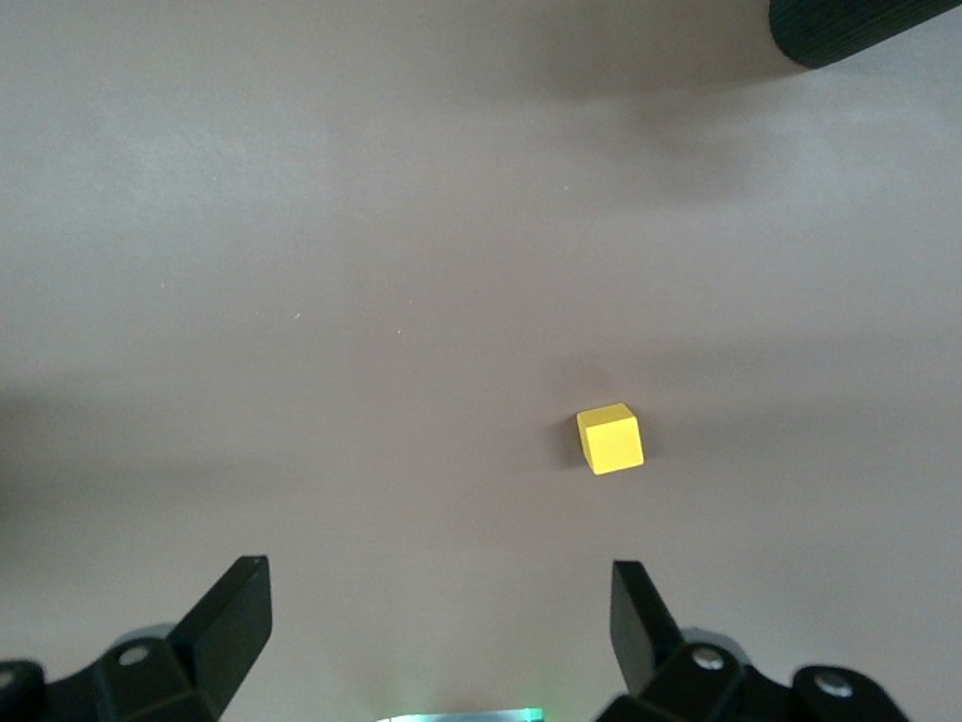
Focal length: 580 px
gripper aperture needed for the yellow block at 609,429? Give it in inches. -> 2.2 inches
